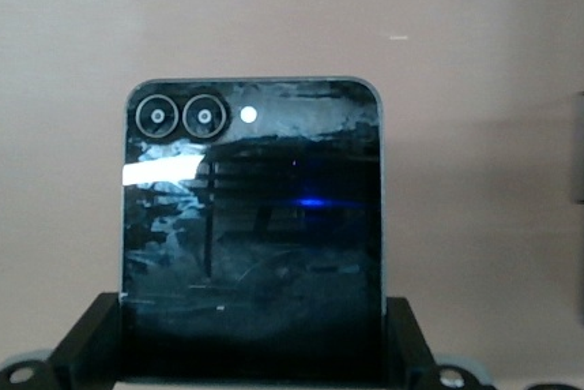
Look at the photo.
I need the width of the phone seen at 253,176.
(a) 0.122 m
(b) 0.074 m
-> (b) 0.074 m
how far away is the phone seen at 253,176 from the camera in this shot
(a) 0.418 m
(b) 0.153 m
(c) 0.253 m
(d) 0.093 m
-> (b) 0.153 m
